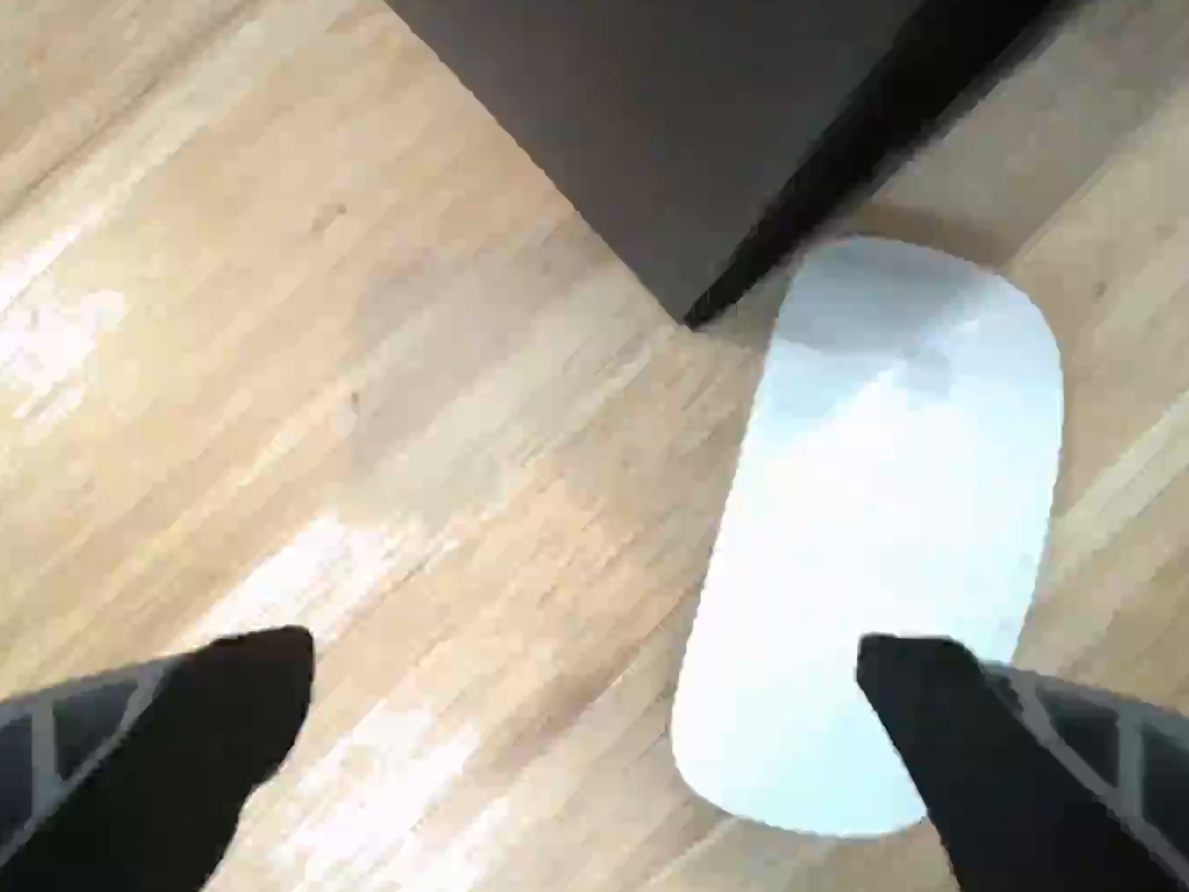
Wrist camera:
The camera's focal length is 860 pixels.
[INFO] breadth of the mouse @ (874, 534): 0.058m.
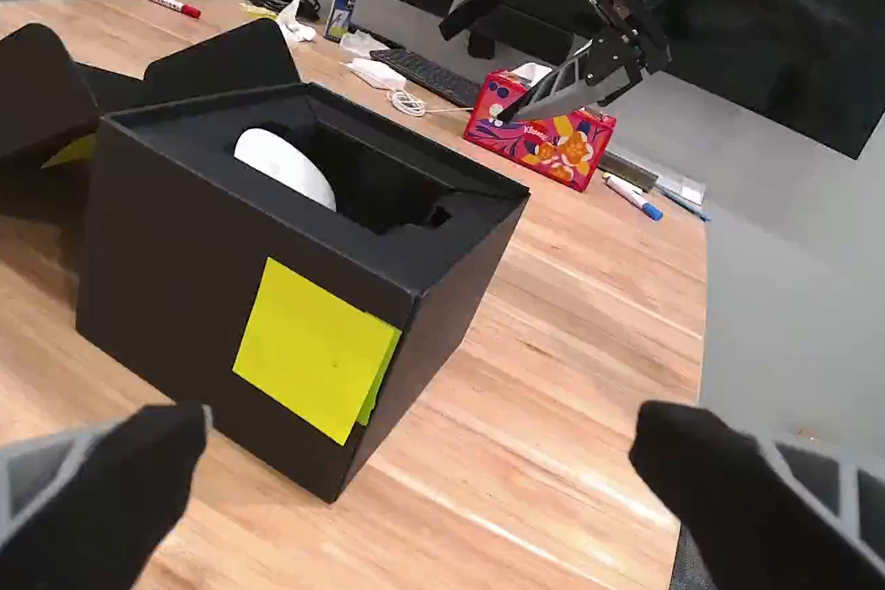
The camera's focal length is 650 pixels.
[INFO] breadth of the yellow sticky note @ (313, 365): 0.083m.
